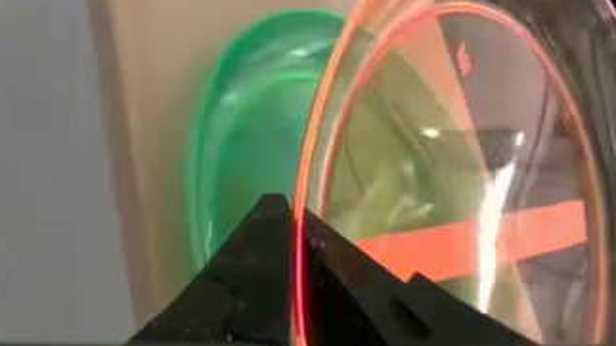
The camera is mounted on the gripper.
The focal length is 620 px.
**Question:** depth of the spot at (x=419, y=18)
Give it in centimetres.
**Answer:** Looks like 14.9 centimetres.

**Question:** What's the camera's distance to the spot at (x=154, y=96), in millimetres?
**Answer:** Maybe 160 millimetres.

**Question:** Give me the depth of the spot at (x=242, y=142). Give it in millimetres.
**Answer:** About 169 millimetres.

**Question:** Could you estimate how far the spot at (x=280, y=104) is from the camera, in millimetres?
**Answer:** 182 millimetres, roughly.

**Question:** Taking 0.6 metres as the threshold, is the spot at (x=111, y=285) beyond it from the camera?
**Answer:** No.

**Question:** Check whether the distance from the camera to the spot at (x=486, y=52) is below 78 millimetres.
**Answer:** No.

